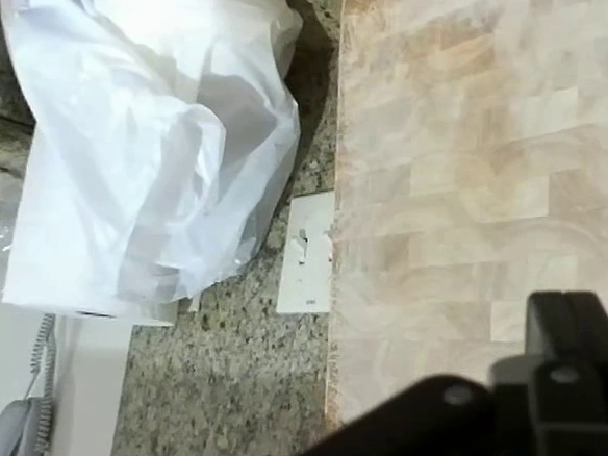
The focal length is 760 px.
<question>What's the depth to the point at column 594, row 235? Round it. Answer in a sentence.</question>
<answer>The depth is 0.41 meters.</answer>
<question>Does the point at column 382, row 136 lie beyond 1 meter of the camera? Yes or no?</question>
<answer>No.</answer>
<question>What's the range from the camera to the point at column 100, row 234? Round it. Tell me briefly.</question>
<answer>0.64 meters or so.</answer>
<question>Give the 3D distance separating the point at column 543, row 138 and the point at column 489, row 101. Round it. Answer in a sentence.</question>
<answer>They're about 0.06 meters apart.</answer>
